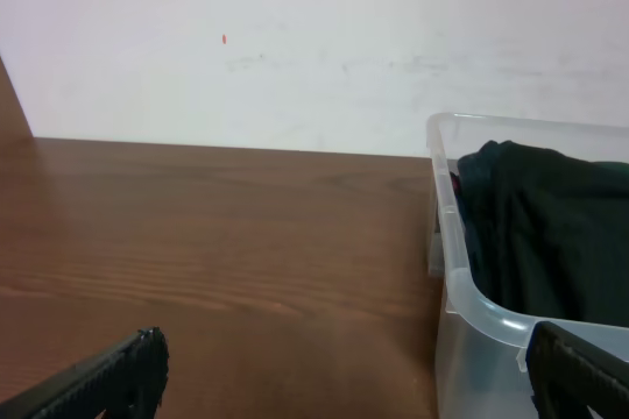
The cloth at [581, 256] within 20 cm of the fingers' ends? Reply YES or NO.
YES
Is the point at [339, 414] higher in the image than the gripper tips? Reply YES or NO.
NO
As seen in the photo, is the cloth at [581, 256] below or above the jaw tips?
above
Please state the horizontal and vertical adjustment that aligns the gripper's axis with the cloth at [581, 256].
right 11.3 cm; down 2.3 cm
